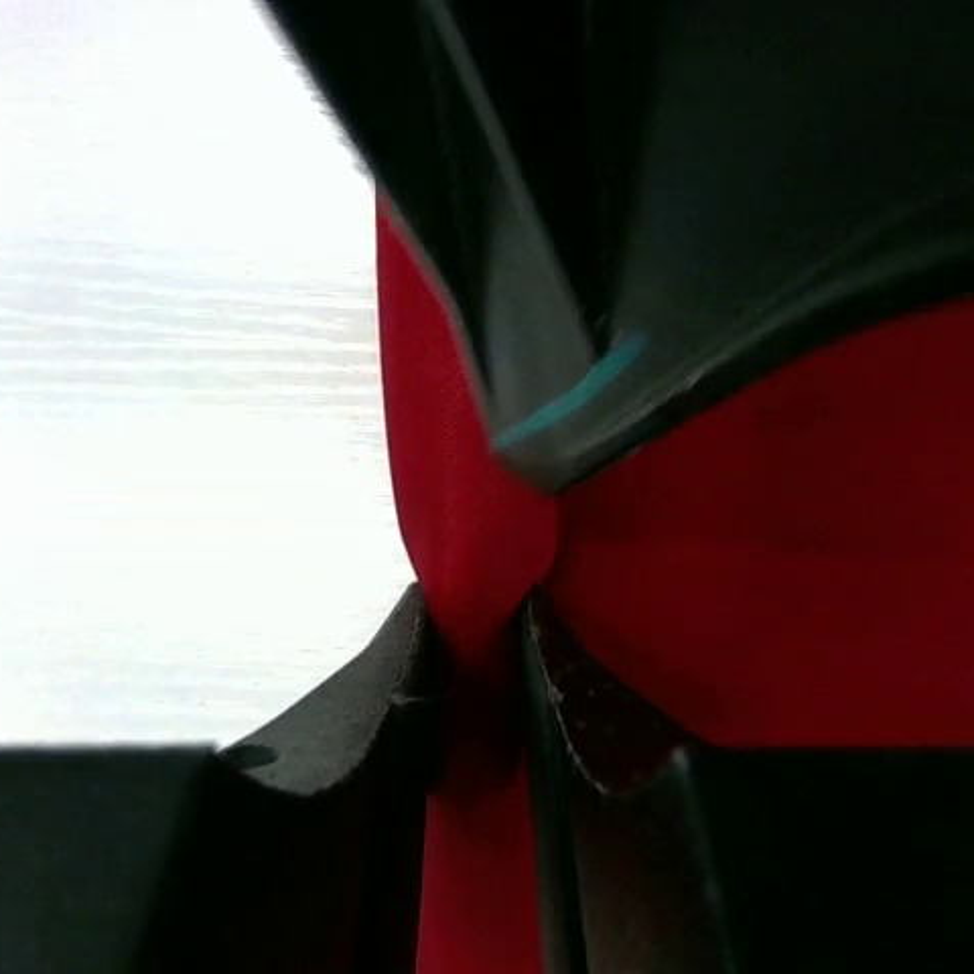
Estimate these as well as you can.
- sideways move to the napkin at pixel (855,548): 7.3 cm to the right
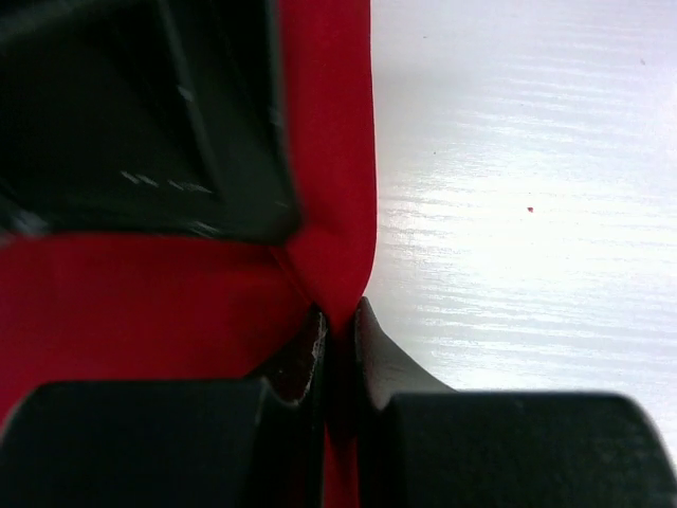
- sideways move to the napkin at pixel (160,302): 6.7 cm to the left
